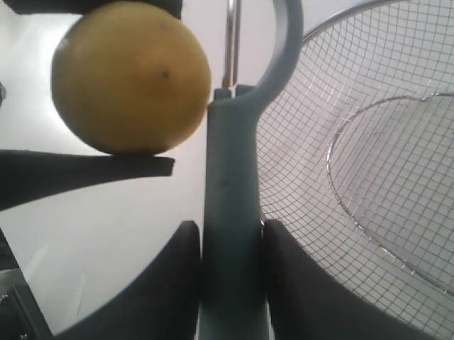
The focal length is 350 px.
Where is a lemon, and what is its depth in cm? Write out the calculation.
Pixel: (131, 77)
Edges: (51, 76), (210, 79)
Size in the image = sqrt((210 - 51)**2 + (79 - 76)**2) = 159 px
Actual size ~ 5.4 cm
Depth = focal length * actual size / size in the image = 350 * 5.4 / 159 = 11.9 cm
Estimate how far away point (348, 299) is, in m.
0.071
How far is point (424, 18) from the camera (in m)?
0.244
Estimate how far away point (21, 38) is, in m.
0.818
